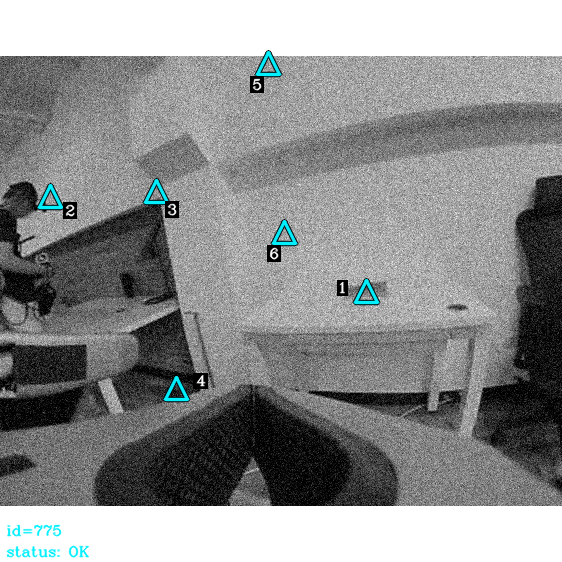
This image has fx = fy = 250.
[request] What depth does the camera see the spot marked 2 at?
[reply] 1.81 m
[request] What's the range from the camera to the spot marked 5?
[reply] 0.96 m
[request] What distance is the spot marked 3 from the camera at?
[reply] 1.38 m
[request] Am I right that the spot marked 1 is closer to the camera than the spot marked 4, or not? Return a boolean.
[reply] true
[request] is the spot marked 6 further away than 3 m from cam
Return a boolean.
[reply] false
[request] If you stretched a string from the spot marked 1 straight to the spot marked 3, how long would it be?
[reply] 1.33 m
